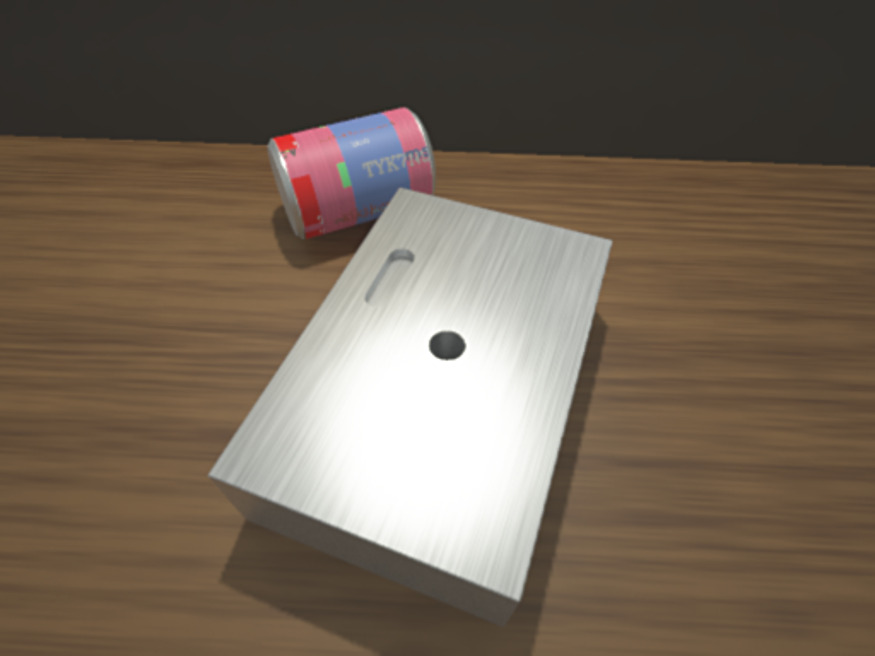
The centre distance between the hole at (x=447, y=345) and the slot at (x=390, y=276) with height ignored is 5.9 cm.
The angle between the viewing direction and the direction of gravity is 37 deg.
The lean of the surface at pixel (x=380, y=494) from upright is 90 deg.
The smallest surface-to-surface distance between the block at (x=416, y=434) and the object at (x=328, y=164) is 2.2 cm.
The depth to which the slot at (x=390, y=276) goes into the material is 0.7 cm.
